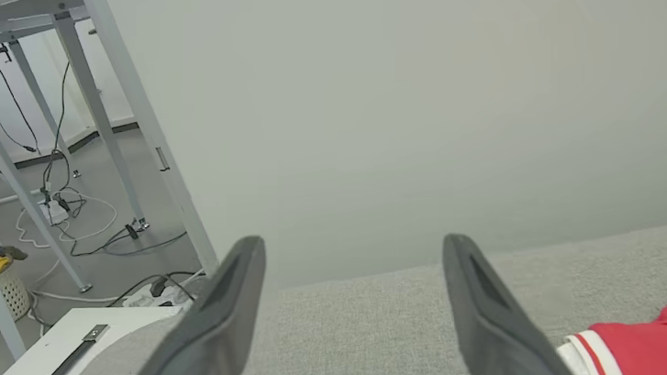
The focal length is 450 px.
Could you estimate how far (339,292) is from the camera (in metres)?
0.400

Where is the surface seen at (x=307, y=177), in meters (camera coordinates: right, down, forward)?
(-0.035, -0.014, 0.614)

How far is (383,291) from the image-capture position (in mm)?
383

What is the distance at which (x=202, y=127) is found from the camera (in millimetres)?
597

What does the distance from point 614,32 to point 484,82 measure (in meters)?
0.144

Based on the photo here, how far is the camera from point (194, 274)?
1.164m

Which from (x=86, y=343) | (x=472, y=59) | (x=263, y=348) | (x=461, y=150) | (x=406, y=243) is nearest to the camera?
(x=263, y=348)

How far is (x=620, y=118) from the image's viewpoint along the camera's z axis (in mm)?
536

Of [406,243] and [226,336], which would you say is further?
[406,243]

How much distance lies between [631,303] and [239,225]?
1.645 feet

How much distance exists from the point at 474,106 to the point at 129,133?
2.828 metres

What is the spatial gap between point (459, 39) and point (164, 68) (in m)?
0.355

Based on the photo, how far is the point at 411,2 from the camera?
503mm

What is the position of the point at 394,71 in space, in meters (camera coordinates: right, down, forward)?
(0.073, -0.137, 0.538)

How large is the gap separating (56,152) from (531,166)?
2800 mm

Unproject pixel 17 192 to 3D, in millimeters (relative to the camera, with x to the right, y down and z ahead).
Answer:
(-818, 11, 1150)

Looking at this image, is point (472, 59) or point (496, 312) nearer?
point (496, 312)

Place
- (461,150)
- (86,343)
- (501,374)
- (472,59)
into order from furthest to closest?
(86,343)
(461,150)
(472,59)
(501,374)

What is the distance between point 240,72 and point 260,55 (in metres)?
0.034

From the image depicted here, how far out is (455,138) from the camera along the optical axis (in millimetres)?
569

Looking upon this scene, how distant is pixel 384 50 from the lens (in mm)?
529

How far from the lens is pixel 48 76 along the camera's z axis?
9.174ft

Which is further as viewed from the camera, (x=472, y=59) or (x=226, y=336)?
(x=472, y=59)
